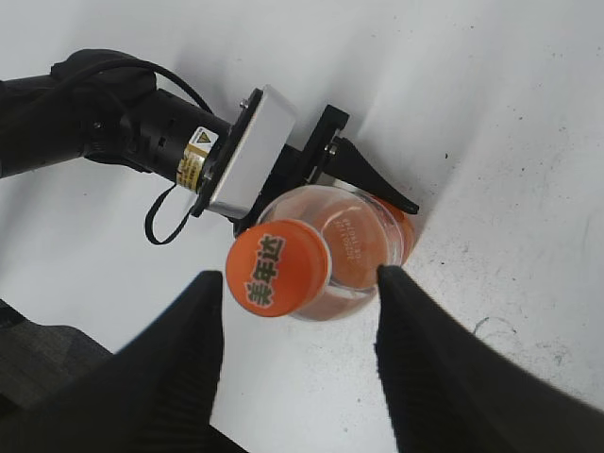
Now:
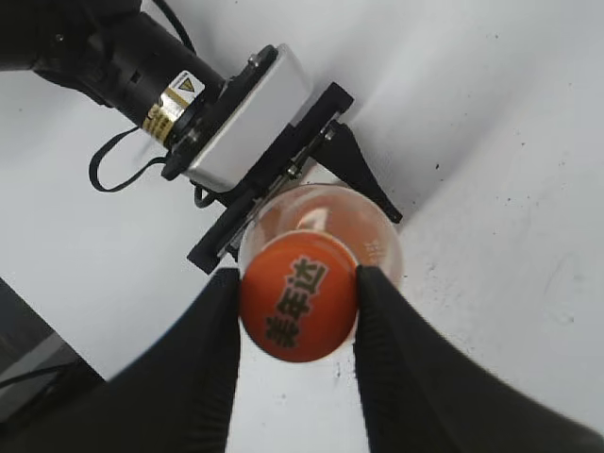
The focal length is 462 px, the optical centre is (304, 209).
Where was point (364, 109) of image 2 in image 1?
[367, 121]
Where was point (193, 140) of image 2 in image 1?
[209, 179]
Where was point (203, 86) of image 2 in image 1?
[217, 135]
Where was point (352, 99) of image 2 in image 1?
[347, 115]
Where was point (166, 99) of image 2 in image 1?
[189, 153]
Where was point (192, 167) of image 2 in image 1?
[211, 201]
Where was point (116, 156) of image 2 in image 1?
[166, 214]
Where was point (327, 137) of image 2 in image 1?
[332, 152]
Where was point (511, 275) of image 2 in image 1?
[543, 241]
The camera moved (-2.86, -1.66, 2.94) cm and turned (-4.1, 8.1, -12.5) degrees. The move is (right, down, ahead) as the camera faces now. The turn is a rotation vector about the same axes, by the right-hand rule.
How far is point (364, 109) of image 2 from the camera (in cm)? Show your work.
Match in image 1: (367, 121)
Lens distortion: small
Corrected for the turn = (367, 121) rotated by (4.1, -8.1, 12.5) degrees = (323, 96)
Parallax in x = 323 - 364 = -41 px
Pixels from centre = 323 - 304 = 19 px
Depth = (focal length · move right - pixels from centre · move ahead) / parallax = (462 · (-2.86) - 19 · 2.94) / (-41) = (-1321.32 - 55.86) / (-41) = -1377.18 / (-41) = 33.6 cm
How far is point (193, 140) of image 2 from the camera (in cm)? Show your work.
Match in image 1: (209, 179)
Lens distortion: small
Corrected for the turn = (209, 179) rotated by (4.1, -8.1, 12.5) degrees = (151, 116)
Parallax in x = 151 - 193 = -42 px
Pixels from centre = 151 - 304 = -153 px
Depth = (focal length · move right - pixels from centre · move ahead) / parallax = (462 · (-2.86) - (-153) · 2.94) / (-42) = (-1321.32 - (-449.82)) / (-42) = -871.5 / (-42) = 20.8 cm
